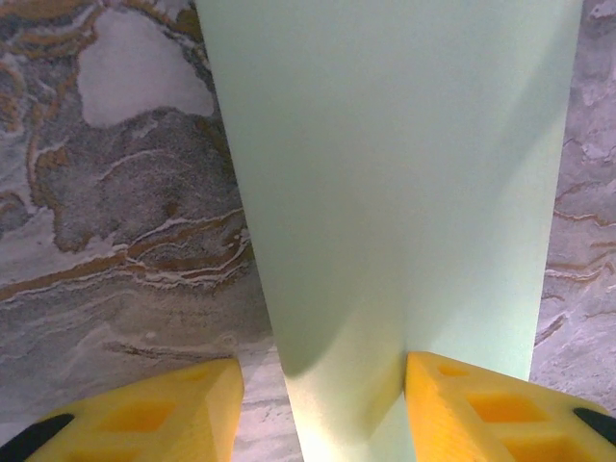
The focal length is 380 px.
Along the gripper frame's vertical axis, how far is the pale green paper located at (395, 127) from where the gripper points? 0.056 meters up
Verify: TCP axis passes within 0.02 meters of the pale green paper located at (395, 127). no
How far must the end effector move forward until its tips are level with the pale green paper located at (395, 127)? 0.016 meters
